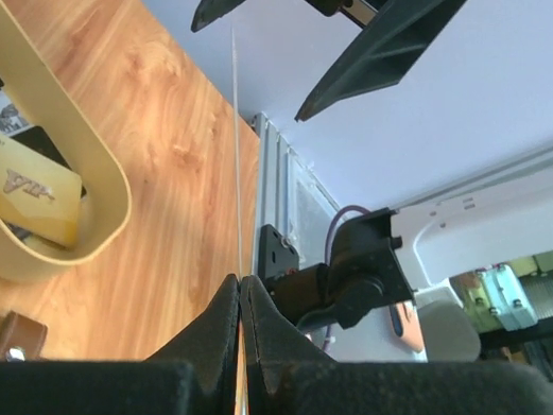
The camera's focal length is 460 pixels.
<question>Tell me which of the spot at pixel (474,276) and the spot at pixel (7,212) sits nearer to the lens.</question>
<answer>The spot at pixel (7,212)</answer>
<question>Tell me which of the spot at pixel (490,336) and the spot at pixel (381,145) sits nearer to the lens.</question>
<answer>The spot at pixel (381,145)</answer>
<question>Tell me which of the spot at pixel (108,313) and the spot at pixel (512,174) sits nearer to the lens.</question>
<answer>The spot at pixel (108,313)</answer>
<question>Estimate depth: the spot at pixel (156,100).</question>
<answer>~17.6 inches</answer>
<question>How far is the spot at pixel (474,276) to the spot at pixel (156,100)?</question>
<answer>~147.4 inches</answer>
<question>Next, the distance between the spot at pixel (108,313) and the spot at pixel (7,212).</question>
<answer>~3.6 inches</answer>
